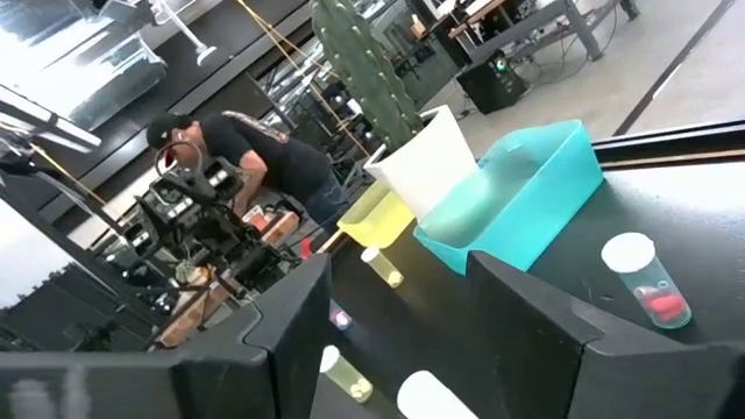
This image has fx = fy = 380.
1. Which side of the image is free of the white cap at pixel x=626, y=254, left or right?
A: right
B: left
B: left
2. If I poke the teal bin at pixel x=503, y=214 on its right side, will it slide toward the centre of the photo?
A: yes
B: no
A: yes
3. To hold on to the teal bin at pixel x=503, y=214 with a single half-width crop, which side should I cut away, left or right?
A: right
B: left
B: left
